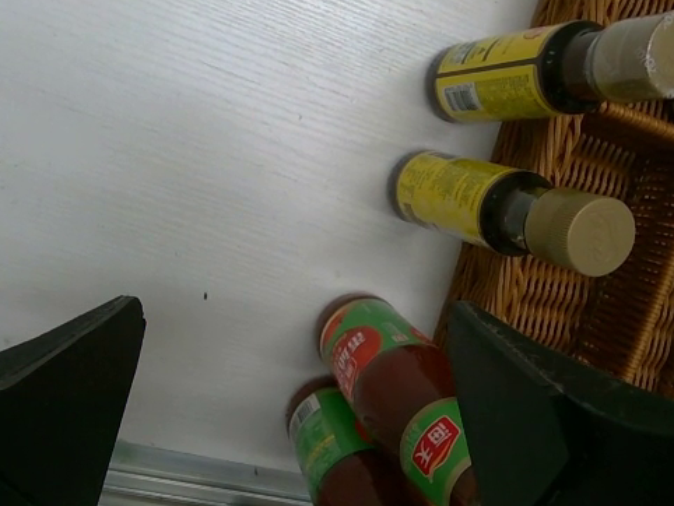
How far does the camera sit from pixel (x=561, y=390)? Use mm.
The camera is 86 mm from pixel (x=561, y=390).
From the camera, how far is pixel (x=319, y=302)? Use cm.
Pixel (x=319, y=302) sits about 33 cm away.
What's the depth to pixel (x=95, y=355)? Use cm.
Roughly 12 cm from the viewpoint.
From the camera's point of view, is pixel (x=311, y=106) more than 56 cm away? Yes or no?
no
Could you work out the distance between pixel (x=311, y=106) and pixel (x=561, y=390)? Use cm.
Best guess: 24 cm.
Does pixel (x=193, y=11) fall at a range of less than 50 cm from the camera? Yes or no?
yes
